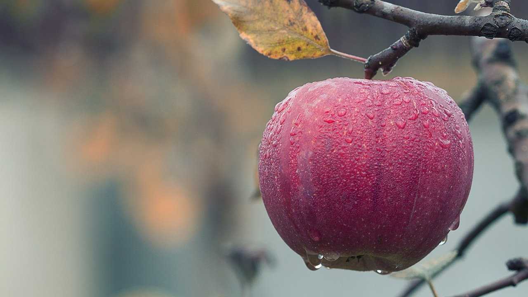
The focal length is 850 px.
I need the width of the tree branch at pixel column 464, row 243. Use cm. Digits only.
0.5
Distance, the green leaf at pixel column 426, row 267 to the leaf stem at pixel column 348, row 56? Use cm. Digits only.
11.5
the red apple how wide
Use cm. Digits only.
7.2
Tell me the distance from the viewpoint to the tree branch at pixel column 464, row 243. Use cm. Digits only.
42.6
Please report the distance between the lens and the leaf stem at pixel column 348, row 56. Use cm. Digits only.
28.6
